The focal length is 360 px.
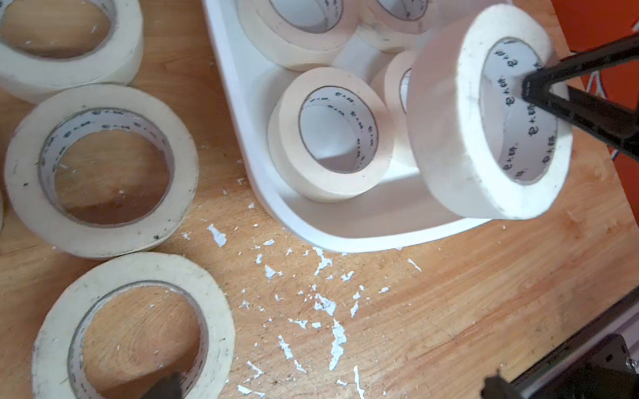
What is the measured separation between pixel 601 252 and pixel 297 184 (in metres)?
0.46

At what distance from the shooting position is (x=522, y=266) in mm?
412

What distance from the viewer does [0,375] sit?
0.785 feet

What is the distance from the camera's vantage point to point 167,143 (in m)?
0.27

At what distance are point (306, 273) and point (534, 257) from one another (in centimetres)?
29.2

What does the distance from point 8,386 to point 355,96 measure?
0.975 feet

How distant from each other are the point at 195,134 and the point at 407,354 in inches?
9.66

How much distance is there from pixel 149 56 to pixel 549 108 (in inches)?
11.90

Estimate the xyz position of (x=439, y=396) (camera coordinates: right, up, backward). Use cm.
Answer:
(10.0, -15.2, -30.5)

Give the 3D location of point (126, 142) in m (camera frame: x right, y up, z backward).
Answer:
(-0.155, 0.043, -0.294)

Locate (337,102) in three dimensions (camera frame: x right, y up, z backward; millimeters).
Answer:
(14, 72, -284)

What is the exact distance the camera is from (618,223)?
1.676ft

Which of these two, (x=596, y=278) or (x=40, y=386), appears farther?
(x=596, y=278)

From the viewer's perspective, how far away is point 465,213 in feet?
0.69

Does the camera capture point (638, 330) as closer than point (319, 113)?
No

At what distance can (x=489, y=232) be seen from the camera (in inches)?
15.16

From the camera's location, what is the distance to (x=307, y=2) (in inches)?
12.49

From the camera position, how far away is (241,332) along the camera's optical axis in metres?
0.29

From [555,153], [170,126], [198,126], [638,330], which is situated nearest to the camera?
[555,153]

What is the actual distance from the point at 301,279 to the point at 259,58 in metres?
0.17

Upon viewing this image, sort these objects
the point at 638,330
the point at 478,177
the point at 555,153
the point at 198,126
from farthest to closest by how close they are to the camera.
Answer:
the point at 638,330 > the point at 198,126 > the point at 555,153 > the point at 478,177

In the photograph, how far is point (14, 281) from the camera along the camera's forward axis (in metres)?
0.25

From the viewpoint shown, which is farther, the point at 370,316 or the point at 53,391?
the point at 370,316
